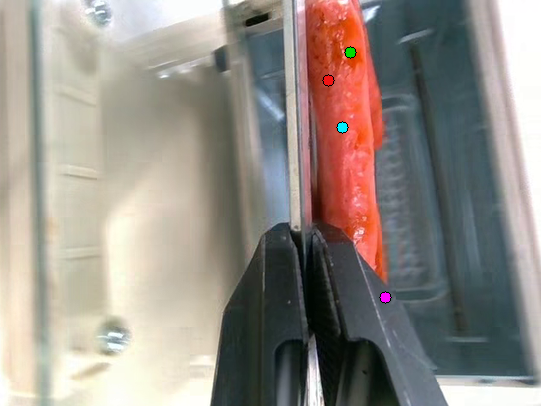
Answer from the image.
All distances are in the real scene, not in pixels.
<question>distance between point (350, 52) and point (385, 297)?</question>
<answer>2.9 inches.</answer>
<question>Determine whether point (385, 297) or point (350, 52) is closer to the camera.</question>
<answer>Point (385, 297).</answer>
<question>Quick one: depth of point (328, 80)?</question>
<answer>3.9 inches.</answer>
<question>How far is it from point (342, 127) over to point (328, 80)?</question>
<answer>0.6 inches.</answer>
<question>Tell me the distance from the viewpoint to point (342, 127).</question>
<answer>3.9 inches.</answer>
